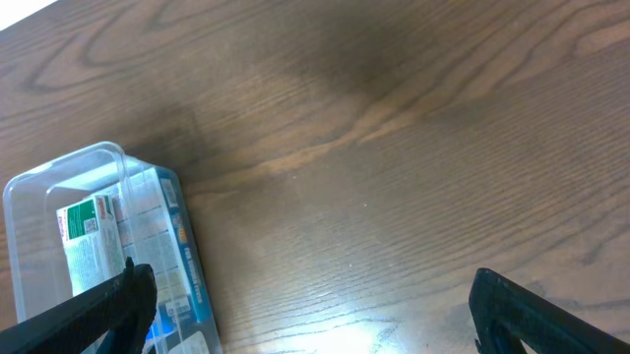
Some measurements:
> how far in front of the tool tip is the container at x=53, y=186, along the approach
0.215 meters.
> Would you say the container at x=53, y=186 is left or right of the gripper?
Left.
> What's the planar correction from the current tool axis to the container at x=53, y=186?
Left 0.265 meters, down 0.073 meters.
